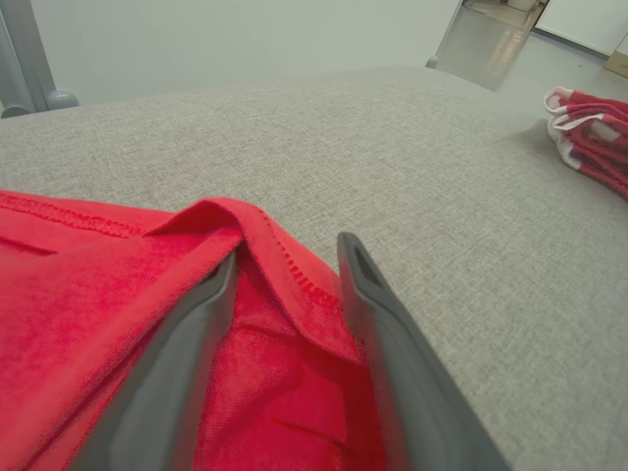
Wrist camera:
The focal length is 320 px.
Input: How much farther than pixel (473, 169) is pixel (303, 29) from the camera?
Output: 38.9 cm
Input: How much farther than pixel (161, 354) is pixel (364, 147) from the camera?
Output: 15.1 cm
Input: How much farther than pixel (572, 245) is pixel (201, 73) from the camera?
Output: 34.4 cm
